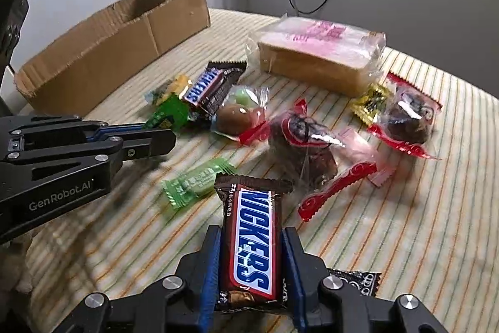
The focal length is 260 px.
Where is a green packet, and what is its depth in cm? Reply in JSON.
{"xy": [194, 184], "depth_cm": 16.2}
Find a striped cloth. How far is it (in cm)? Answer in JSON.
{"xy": [415, 230], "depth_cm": 12.9}
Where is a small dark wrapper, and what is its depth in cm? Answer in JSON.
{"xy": [250, 262], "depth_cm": 9.9}
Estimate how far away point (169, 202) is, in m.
0.160
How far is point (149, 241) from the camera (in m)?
0.145
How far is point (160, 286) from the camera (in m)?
0.074
